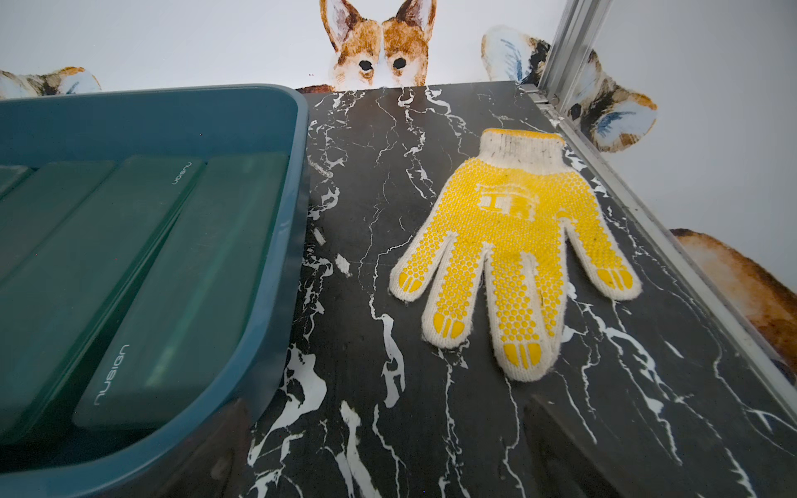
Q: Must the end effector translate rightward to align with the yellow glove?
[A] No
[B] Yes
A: B
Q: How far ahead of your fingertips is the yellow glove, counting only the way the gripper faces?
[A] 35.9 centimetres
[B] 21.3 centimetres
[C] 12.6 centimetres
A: C
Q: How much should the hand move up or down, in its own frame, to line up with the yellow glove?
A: Up: 0.2 centimetres
